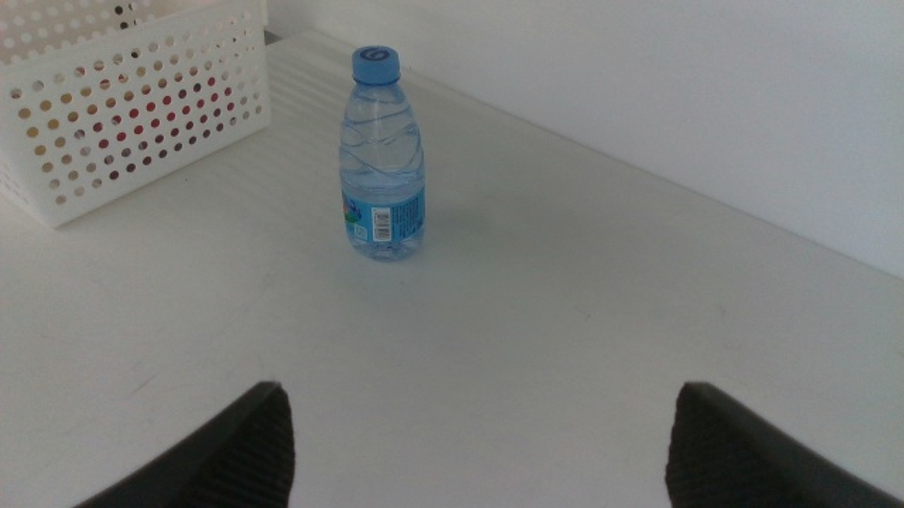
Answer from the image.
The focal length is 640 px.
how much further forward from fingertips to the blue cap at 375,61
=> Close to 0.336 metres.
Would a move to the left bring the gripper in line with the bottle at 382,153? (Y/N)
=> Y
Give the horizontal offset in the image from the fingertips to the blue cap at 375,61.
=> My estimate is 0.058 metres left.
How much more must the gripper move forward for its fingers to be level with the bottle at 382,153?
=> Something like 0.351 metres.
